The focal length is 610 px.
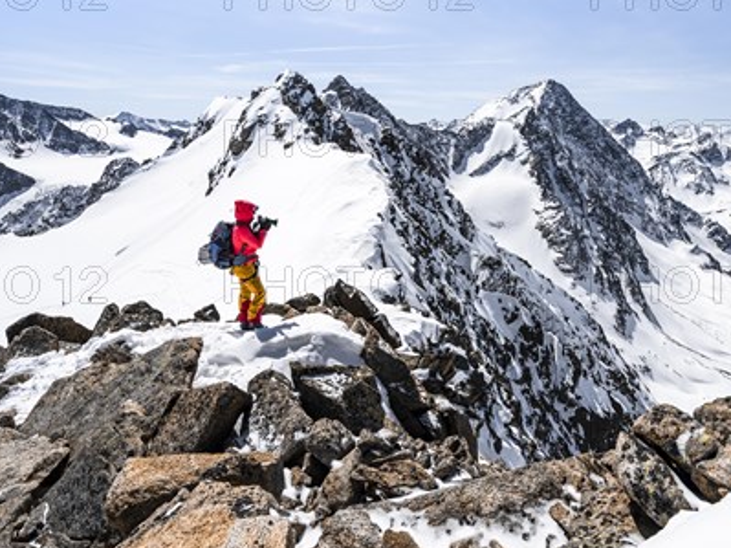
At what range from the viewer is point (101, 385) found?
1370 cm

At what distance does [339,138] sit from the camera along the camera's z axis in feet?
237

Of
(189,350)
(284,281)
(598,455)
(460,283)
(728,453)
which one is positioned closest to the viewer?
(728,453)

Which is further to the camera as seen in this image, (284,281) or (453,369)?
(284,281)

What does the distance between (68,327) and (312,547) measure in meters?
15.6

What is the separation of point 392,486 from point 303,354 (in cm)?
507

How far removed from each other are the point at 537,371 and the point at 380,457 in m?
68.8

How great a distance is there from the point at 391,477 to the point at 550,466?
2.43 metres

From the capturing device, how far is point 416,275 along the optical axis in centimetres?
4270

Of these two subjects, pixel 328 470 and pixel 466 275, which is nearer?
pixel 328 470

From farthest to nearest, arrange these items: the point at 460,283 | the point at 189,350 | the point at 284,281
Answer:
the point at 460,283
the point at 284,281
the point at 189,350

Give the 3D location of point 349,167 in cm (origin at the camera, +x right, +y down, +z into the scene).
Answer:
(-129, -874, 5061)

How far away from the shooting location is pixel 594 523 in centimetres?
775

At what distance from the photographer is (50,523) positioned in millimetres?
10231

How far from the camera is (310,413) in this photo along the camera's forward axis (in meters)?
12.3

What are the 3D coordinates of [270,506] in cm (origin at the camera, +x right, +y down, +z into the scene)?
(-125, 309, 821)

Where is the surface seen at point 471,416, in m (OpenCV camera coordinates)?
(3.43, 4.59, 19.48)

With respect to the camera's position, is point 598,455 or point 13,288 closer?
point 598,455

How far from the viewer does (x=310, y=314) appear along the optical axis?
52.3 feet

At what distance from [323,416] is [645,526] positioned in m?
6.32

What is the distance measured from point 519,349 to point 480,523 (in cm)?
6962

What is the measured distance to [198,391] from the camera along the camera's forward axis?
11.6 metres

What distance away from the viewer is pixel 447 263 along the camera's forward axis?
63.2 metres
